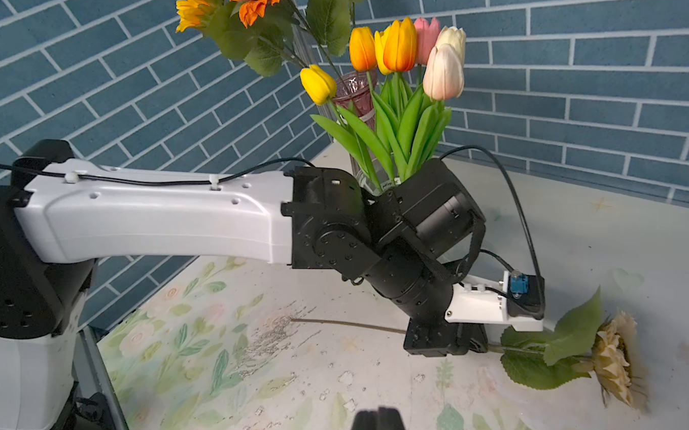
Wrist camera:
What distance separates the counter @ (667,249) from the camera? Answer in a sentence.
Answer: The camera is separated from the counter @ (667,249) by 42.4 cm.
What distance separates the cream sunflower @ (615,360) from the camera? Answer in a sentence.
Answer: The camera is separated from the cream sunflower @ (615,360) by 31.0 cm.
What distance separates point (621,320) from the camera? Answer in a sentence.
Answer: The camera is separated from point (621,320) by 33.4 cm.
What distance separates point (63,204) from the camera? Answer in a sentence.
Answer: The camera is separated from point (63,204) by 23.5 cm.
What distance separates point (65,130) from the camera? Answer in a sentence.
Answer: The camera is separated from point (65,130) by 64.0 cm.
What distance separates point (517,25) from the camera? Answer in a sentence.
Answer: The camera is separated from point (517,25) by 50.1 cm.
